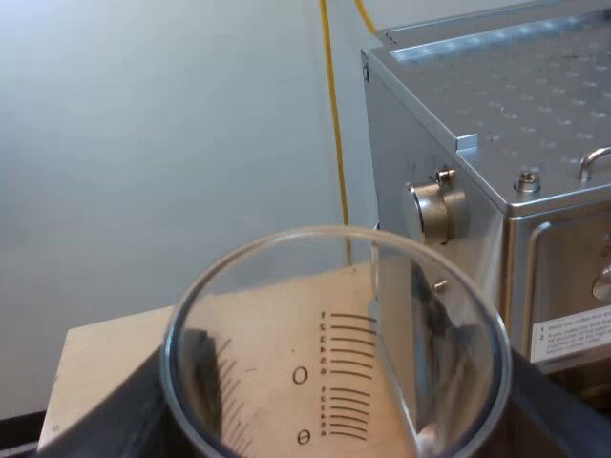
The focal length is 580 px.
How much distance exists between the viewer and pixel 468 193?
0.26 m

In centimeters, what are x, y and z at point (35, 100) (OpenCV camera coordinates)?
(-47.0, -24.2, 98.9)

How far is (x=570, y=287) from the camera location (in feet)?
0.80

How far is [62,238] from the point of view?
112.6 centimetres

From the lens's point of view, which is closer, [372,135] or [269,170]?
[372,135]

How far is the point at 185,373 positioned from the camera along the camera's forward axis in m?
0.10

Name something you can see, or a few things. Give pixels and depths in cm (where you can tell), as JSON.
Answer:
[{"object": "pale wooden table", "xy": [105, 353], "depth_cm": 66.6}, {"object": "boxy brushed-steel espresso machine", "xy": [535, 124], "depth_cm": 27.3}, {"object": "round metal knob", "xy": [434, 205], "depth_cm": 29.7}, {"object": "clear round measuring glass", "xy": [335, 343]}]

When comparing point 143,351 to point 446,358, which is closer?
point 446,358

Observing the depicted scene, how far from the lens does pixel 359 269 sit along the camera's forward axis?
0.11m

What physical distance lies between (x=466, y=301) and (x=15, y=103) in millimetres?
1062

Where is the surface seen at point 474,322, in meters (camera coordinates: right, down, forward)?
(0.026, 0.013, 0.095)

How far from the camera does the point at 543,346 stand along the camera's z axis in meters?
0.26

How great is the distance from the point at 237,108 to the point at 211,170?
0.13 m

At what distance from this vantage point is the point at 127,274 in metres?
1.20

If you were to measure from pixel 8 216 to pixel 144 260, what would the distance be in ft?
0.85

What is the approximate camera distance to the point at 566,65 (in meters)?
0.33

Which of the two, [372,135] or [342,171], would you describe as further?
[342,171]

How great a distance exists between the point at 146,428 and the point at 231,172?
1069 millimetres
